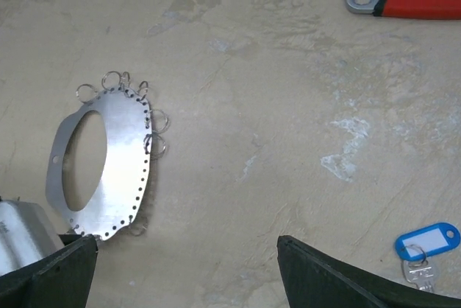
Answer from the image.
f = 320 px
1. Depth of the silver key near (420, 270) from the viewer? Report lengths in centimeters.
Around 25.6 centimeters
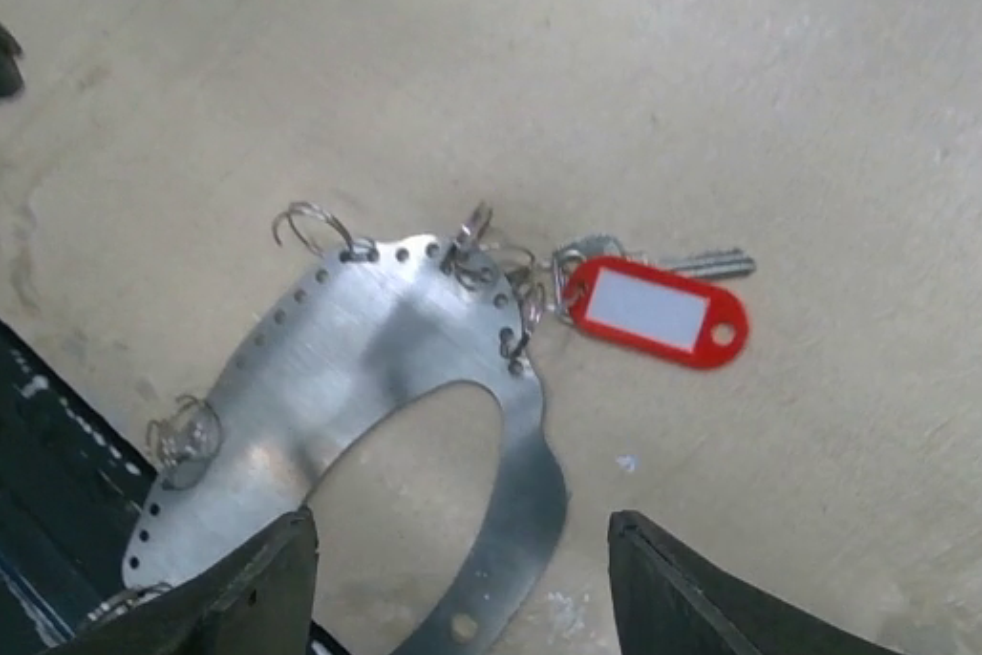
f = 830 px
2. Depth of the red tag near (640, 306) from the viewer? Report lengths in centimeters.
Around 22.0 centimeters
